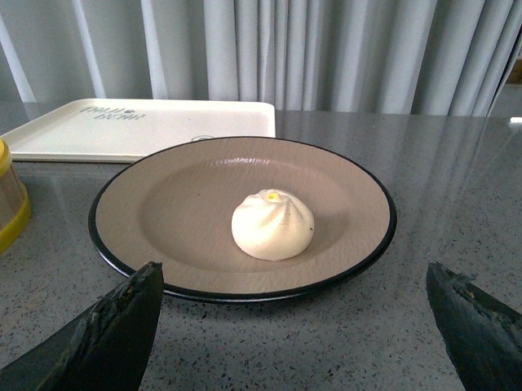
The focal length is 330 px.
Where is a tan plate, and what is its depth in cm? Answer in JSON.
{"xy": [164, 204], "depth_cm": 26.9}
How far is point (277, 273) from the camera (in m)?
0.184
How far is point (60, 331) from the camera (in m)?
0.069
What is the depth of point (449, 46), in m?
0.570
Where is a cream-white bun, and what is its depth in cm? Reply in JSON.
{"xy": [273, 226], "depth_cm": 20.7}
